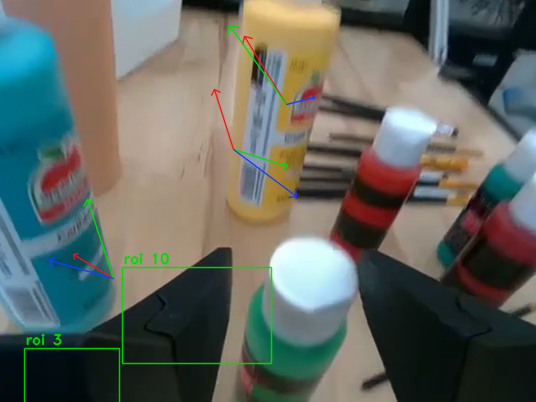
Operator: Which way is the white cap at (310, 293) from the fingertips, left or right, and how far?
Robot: 0.3 cm to the right
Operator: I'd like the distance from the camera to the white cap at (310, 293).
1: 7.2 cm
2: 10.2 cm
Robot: 2
